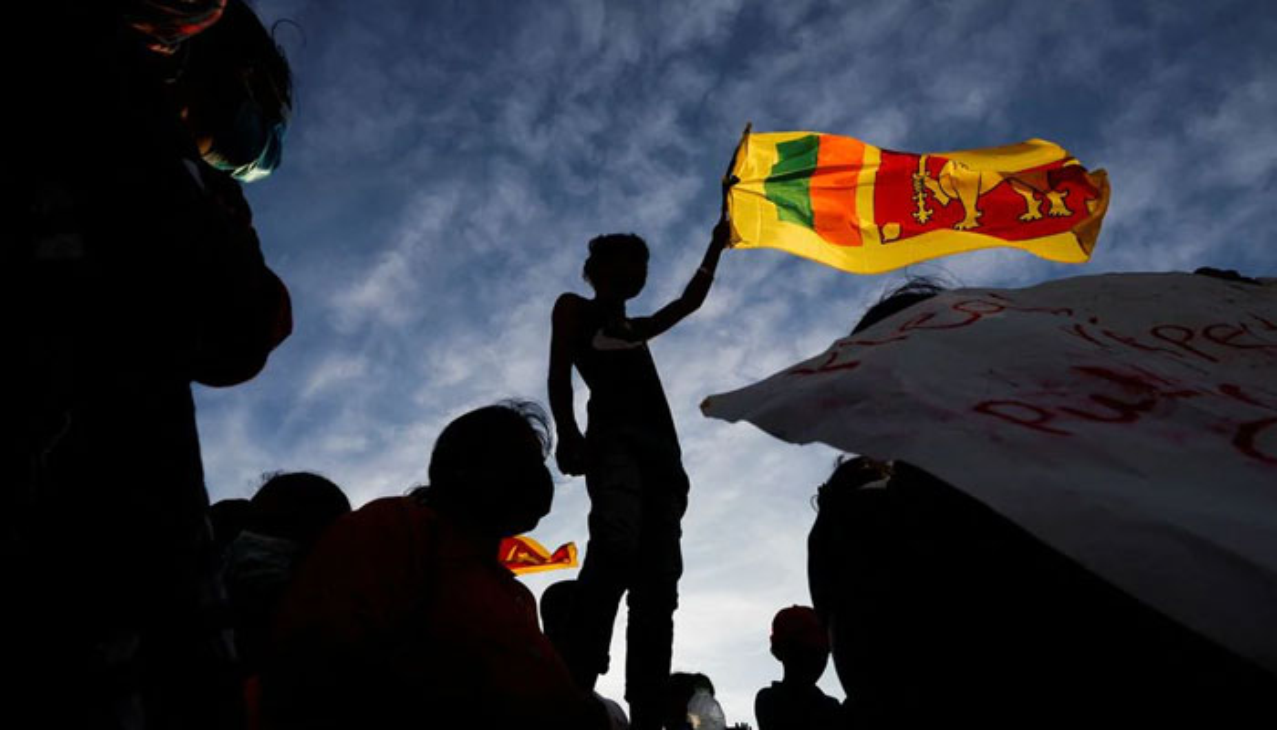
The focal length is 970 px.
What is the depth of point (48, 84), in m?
1.317
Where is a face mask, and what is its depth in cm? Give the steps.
Location: (249, 145)
Opposite edges: (218, 168), (281, 121)
Size in the image = √((281 - 218)² + (168 - 121)²) = 79 px
Real size ≈ 14.3 cm
Depth = focal length · real size / size in the image = 970 · 14.3 / 79 = 175.6 cm
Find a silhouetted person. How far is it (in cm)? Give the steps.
Location: (622, 462)
Opposite edges: (619, 236), (637, 725)
Size in the image = √((637 - 619)² + (725 - 236)²) = 489 px
Real size ≈ 165.2 cm
Depth = focal length · real size / size in the image = 970 · 165.2 / 489 = 327.7 cm
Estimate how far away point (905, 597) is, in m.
1.793
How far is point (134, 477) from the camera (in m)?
1.318
